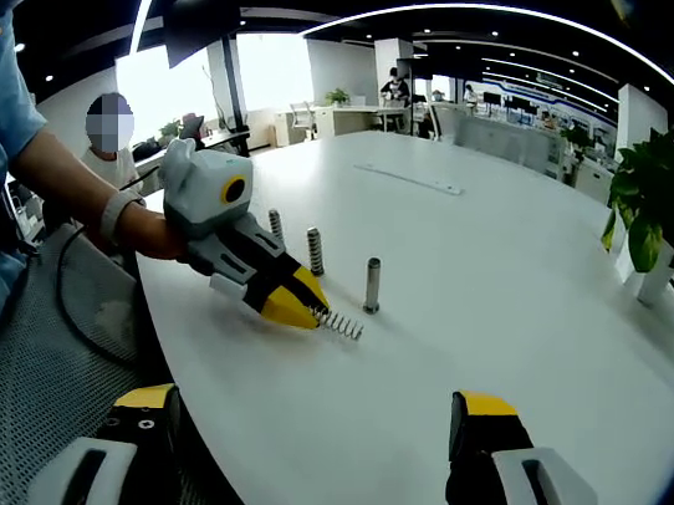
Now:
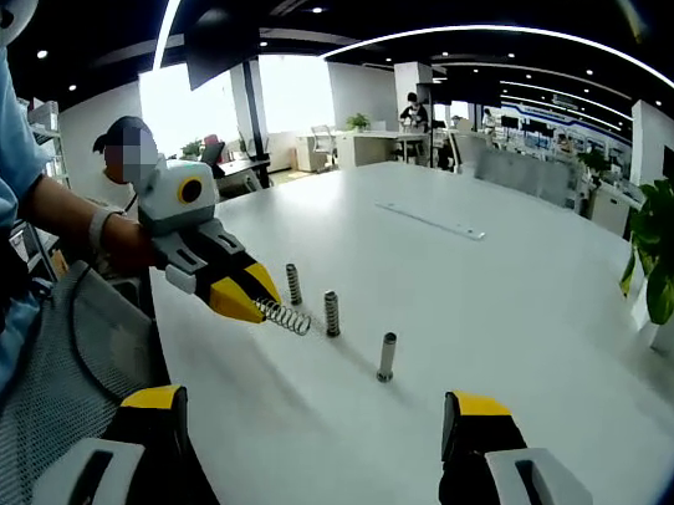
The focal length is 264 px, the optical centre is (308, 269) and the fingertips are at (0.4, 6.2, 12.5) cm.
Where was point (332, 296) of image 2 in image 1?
[315, 232]
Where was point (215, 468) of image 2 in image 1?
[213, 430]
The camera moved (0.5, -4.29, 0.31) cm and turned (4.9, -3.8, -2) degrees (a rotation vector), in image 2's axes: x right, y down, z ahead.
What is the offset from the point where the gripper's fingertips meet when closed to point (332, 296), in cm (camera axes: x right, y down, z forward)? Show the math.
In image 1: (315, 232)
Lens distortion: small
Without the rotation = (315, 232) rotated by (-4.9, 3.8, 2) degrees = (333, 255)
Shift in y = 255 − 296 = -41 px
Pixels from centre = 255 − 269 = -14 px
Depth = (focal length × move down − pixels from centre × move ahead) ÷ shift = (264 × (-4.29) − (-14) × 0.31) ÷ (-41) = (-1132.56 − (-4.34)) ÷ (-41) = -1128.22 ÷ (-41) = 27.5 cm
Right of the camera = (x − centre x) × depth ÷ focal length = (332 − 308) × 27.5 ÷ 264 = 2.5 cm
Down from the camera = (y − centre y) × depth ÷ focal length = (296 − 269) × 27.5 ÷ 264 = 2.8 cm
From the fingertips = (right, down, depth) − fingertips = (2.5, 2.8, 27.5) − (0.4, 6.2, 12.5) = (2.1, -3.4, 15.0) cm
If I closed now, would that point be between the fingertips? no
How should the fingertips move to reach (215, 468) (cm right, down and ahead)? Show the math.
In image 1: (213, 430)
Lens distortion: too large to triangulate
Depth ≈ 17.3 cm
Right of the camera ≈ -8.2 cm
Down from the camera ≈ 17.5 cm
From the fingertips = (right, down, depth) − fingertips = (-8.2, 17.5, 17.3) − (0.4, 6.2, 12.5) = (-8.6, 11.3, 4.8) cm
If I closed now, would that point be between the fingertips? no
